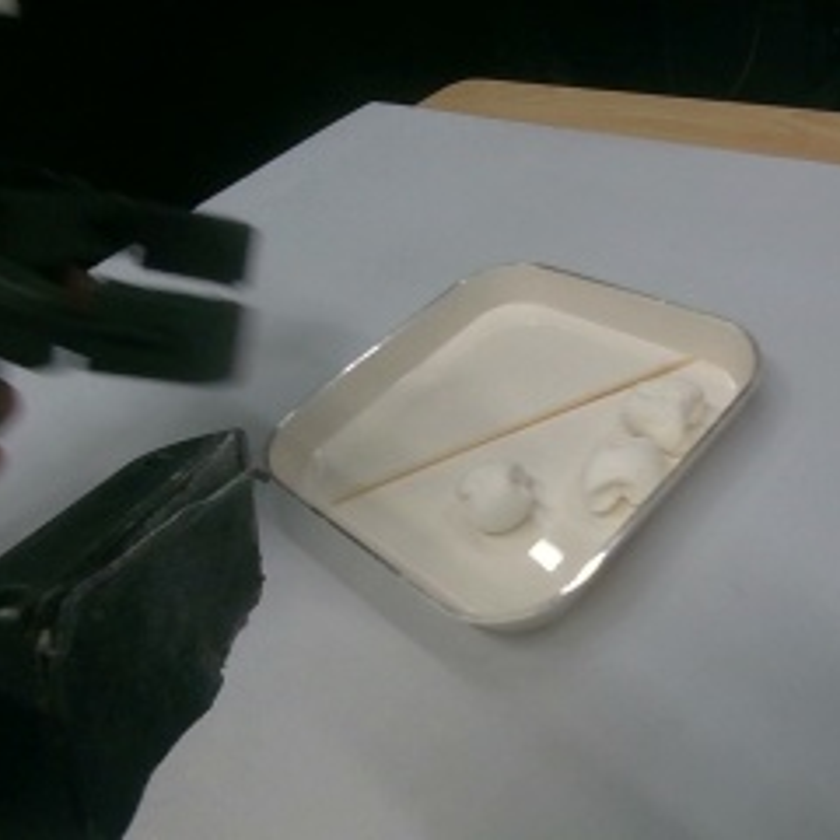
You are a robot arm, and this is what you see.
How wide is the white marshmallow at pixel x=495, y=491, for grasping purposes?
2.5cm

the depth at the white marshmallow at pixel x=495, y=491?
25.1cm

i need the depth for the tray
31.3cm

